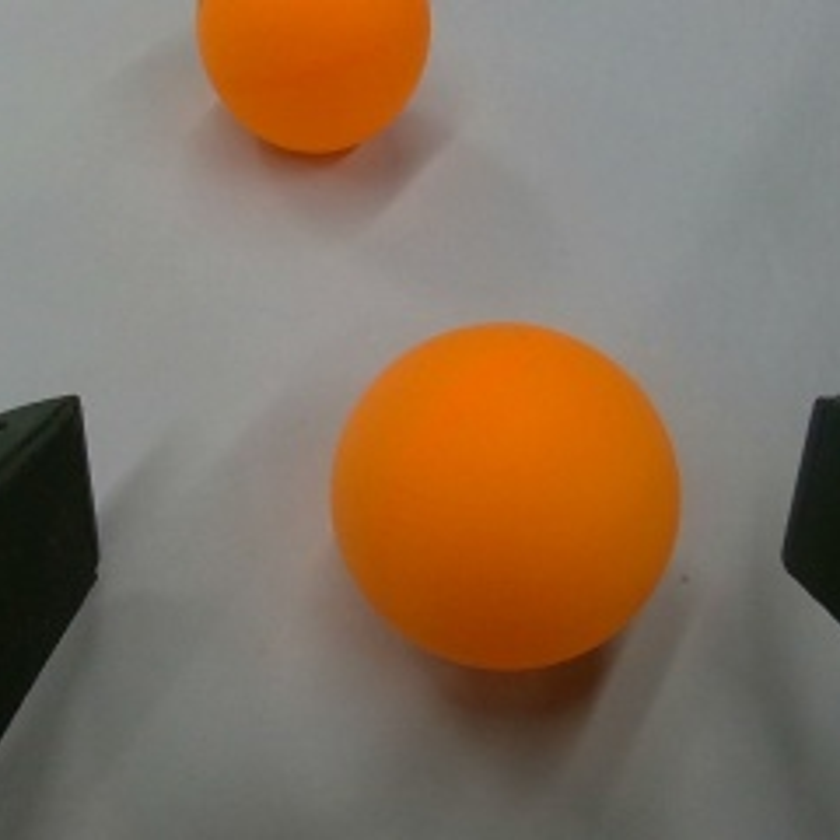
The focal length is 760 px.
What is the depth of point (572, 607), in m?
0.079
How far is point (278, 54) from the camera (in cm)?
11.8
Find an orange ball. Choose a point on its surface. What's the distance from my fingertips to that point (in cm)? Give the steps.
Where the fingertips would meet: pixel (428, 433), depth ≈ 11.2 cm
Orange ball: pixel (505, 481), depth ≈ 7.6 cm
Forward = object depth - fingertip depth = 7.6 - 11.2 = -3.6 cm
Right of the fingertips ≈ 0.5 cm
Down from the fingertips ≈ 0.4 cm
Straight-line distance = sqrt(forward^2 + right^2 + down^2) = sqrt((-3.6)^2 + 0.5^2 + 0.4^2) = 3.7 cm
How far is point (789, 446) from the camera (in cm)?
12.3
